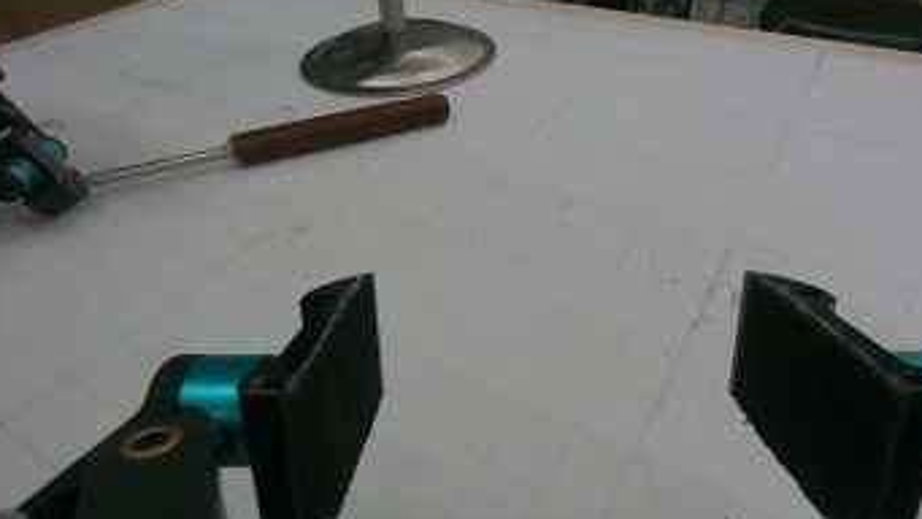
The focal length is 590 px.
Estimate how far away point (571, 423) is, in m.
0.195
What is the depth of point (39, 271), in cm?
26.7
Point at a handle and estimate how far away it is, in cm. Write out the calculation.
Location: (331, 131)
Opposite edges: (232, 151), (447, 107)
Span in the image = √((447 - 232)² + (151 - 107)²) = 219 px
Real span ≈ 12.4 cm
Distance = focal length × real span / span in the image = 590 × 12.4 / 219 = 33.4 cm
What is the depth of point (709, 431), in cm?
19.1
